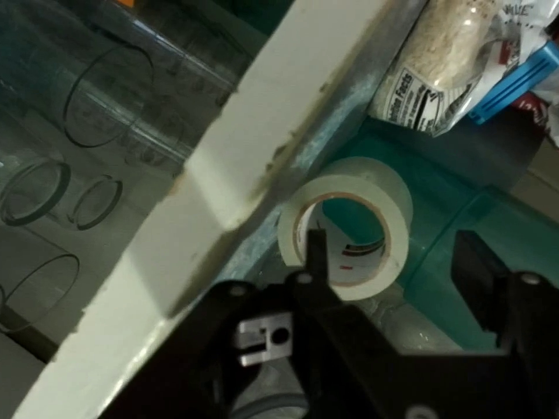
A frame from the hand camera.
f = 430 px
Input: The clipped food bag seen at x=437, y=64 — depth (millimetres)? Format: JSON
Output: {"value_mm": 199}
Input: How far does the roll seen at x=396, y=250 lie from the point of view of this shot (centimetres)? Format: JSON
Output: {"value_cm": 17.5}
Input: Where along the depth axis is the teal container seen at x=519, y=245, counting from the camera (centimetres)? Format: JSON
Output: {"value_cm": 20.1}
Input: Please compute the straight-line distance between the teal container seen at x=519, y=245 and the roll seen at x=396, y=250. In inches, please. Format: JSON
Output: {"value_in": 2.9}
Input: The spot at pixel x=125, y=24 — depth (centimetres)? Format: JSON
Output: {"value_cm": 37.5}
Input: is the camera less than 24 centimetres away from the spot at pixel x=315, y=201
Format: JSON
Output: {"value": true}
